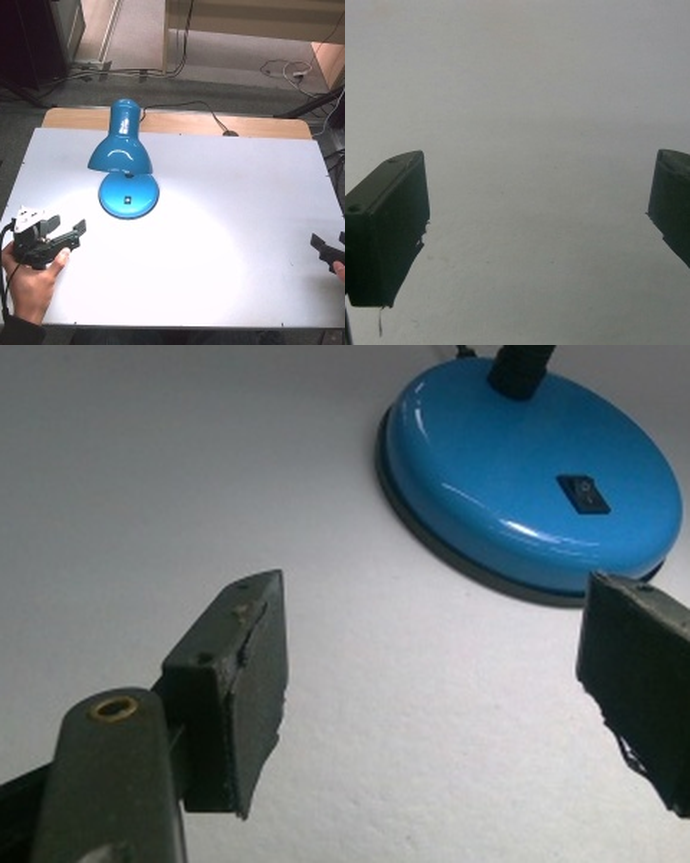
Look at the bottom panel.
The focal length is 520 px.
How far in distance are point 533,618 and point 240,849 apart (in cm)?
12.9

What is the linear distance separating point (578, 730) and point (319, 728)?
0.286ft

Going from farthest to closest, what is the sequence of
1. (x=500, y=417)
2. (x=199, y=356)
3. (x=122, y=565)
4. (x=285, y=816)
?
(x=199, y=356) → (x=500, y=417) → (x=122, y=565) → (x=285, y=816)

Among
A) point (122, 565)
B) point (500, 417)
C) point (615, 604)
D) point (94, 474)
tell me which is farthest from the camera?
point (500, 417)

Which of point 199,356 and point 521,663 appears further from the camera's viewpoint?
point 199,356

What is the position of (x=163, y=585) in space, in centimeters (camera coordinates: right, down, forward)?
(-5.9, -0.6, 17.2)

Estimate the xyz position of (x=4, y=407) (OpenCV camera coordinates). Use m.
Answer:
(-0.130, -0.075, 0.205)

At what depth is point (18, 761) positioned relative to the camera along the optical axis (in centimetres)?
13.4

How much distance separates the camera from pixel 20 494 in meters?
0.183

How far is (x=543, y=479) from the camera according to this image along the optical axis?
0.204 metres

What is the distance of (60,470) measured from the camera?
7.56 inches

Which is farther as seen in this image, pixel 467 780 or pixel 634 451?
pixel 634 451

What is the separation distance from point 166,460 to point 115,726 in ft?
0.536

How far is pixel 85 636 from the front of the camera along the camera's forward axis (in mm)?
156

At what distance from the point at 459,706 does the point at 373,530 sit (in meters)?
0.078

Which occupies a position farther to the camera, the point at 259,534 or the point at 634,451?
the point at 634,451

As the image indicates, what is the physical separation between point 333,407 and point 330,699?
0.493 ft

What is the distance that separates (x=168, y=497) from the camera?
0.194 meters

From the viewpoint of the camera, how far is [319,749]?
0.489 ft

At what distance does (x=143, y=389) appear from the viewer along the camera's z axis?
0.749 feet

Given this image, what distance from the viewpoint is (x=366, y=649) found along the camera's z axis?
171 millimetres

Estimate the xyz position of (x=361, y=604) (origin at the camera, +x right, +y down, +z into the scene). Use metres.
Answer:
(0.006, 0.000, 0.182)

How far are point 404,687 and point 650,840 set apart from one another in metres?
0.087
